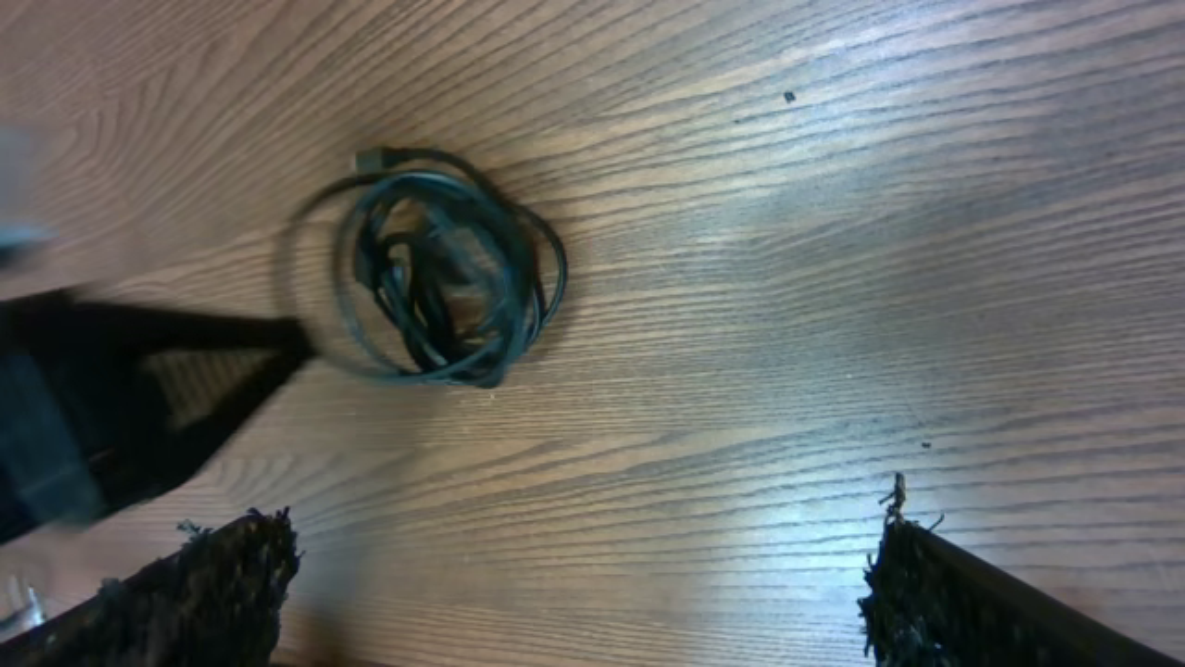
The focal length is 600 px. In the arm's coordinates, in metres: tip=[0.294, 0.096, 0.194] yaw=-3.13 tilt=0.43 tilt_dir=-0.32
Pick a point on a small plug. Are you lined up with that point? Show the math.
Small plug: at (374, 156)
Where the gripper would land: (767, 289)
Offset right in the image ~ -0.225 m
Offset up in the image ~ 0.057 m
Image right, in the arm's axes = (cos(yaw), sin(yaw)) = (cos(-3.13), sin(-3.13)) = (-1.000, -0.012)
Image up, in the arm's axes = (-sin(yaw), cos(yaw)) = (0.012, -1.000)
Move = offset right * image right + offset up * image up = -0.225 * (-1.000, -0.012) + 0.057 * (0.012, -1.000) = (0.226, -0.054) m
Goal = tip + move = (0.294, 0.096) + (0.226, -0.054) = (0.520, 0.042) m
Length of the move = sqrt(0.226**2 + (-0.054)**2) = 0.232 m
Lined up (within 0.02 m)? 0.232 >= 0.02, so no
